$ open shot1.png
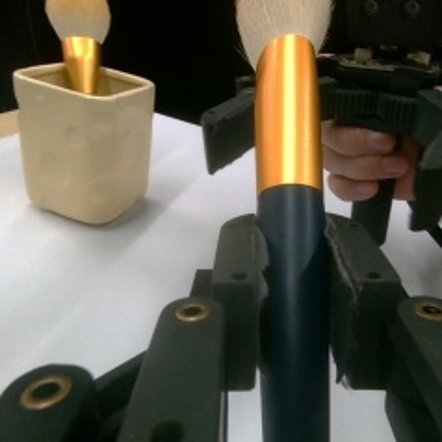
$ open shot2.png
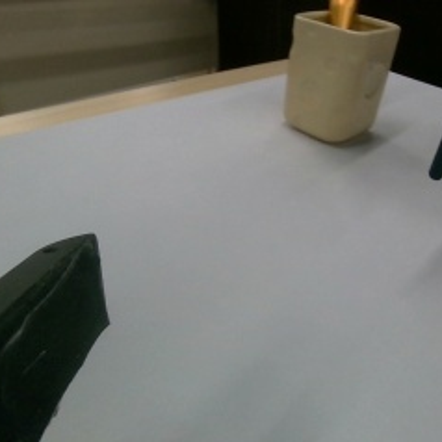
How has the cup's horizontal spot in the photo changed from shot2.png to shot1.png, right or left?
left
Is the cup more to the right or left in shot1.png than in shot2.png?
left
